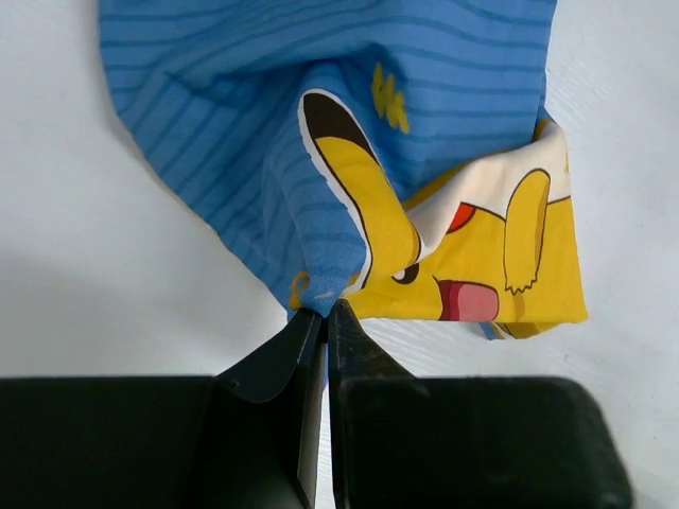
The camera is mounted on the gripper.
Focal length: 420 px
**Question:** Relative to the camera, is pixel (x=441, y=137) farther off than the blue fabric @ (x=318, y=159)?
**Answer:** yes

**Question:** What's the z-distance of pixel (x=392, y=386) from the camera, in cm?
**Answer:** approx. 3.3 centimetres

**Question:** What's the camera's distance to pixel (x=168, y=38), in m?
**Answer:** approx. 0.200 metres

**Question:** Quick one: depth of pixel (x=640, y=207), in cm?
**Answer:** approx. 32.2 centimetres

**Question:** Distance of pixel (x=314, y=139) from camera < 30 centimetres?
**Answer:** yes

